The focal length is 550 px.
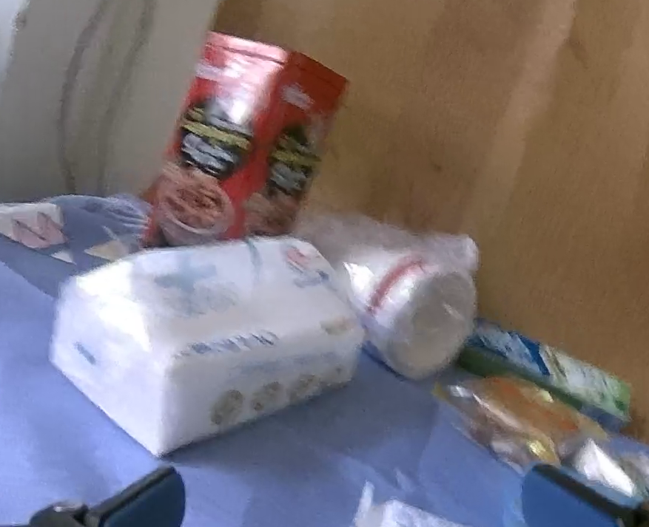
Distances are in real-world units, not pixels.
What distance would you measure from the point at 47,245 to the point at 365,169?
29.8cm

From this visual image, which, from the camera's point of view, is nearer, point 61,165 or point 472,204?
point 472,204

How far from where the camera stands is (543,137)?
465 mm

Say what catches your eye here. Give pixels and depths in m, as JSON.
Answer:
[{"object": "large tissue pack", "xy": [206, 344], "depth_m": 0.218}, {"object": "red carton", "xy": [246, 146], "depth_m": 0.362}]

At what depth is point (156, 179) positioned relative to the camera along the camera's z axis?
0.601 metres

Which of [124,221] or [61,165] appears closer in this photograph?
[124,221]

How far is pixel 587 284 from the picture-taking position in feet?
1.529

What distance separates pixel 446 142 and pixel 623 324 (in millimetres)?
237

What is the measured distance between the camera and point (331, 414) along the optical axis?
0.284m

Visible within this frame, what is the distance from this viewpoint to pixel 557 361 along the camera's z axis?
432 mm

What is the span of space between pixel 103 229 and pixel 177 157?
3.65 inches

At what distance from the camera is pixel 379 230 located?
43.3 cm

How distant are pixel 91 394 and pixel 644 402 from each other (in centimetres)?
47.4

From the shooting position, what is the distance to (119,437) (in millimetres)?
206

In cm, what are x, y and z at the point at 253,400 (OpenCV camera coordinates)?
(-3.3, 6.1, 24.3)

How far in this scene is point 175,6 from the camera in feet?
1.871

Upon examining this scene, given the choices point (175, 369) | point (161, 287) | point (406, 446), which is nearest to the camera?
point (175, 369)

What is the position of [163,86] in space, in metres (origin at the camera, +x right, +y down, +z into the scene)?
(-0.183, -0.205, 0.587)
